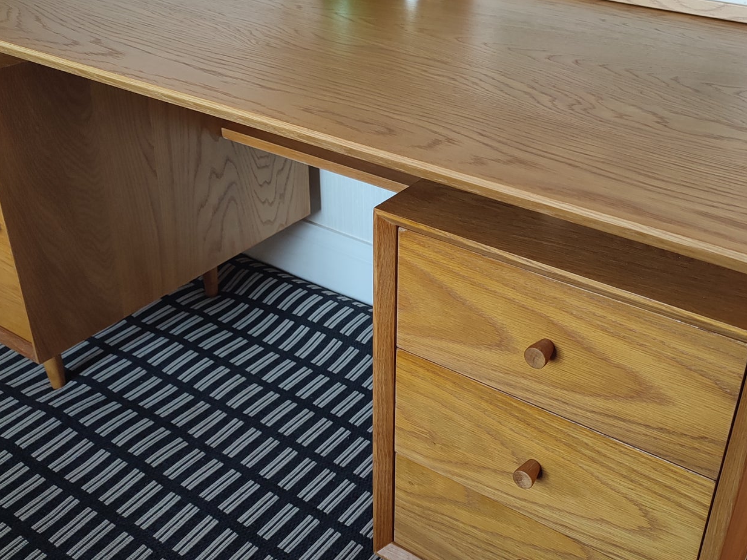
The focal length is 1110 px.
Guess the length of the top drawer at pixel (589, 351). 13.1 in.
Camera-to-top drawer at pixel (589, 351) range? 39.9 in.
